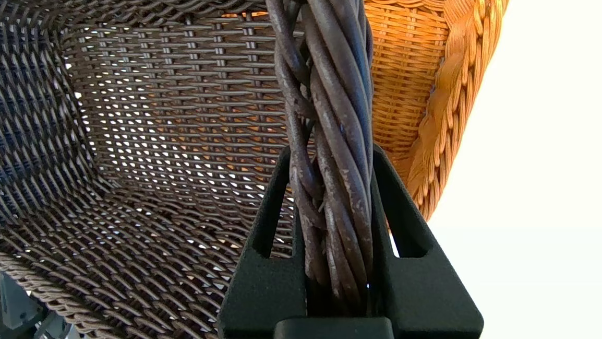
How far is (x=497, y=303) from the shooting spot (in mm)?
312

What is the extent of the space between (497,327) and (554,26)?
26.3 cm

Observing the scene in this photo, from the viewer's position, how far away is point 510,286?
0.30 meters

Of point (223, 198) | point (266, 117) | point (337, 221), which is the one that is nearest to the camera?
point (337, 221)

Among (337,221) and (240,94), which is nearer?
(337,221)

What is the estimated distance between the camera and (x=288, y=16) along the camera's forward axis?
3.09 inches

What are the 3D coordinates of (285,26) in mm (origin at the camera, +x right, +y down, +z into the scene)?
(-4, -34, 79)

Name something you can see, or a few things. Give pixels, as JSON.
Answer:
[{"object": "orange-tan basket", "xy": [421, 80]}]

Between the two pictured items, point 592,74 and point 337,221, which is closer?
point 337,221

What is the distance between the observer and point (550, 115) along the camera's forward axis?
0.839 ft

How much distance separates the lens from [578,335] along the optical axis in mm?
284

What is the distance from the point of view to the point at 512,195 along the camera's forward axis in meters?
0.28

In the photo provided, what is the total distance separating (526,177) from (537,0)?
0.13 metres

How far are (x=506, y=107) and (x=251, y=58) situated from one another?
8.11 inches

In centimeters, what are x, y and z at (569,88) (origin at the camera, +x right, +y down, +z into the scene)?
(19.7, -5.9, 24.6)

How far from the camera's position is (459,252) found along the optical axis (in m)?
0.32

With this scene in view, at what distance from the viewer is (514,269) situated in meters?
0.30

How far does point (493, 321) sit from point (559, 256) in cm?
8.9
